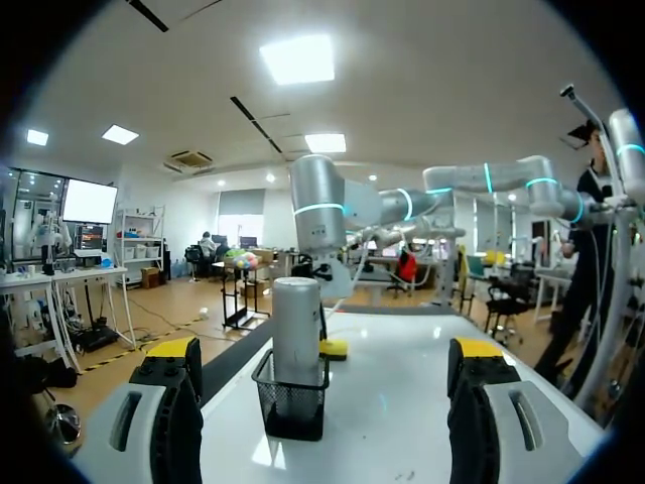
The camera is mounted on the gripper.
The actual distance between the spot at (149,260) and the spot at (351,151) is close to 460 centimeters.
Of the spot at (289,98) and the spot at (348,122), the one with the larger depth is the spot at (348,122).
Measured from the camera, the spot at (287,132) is 278 centimeters away.
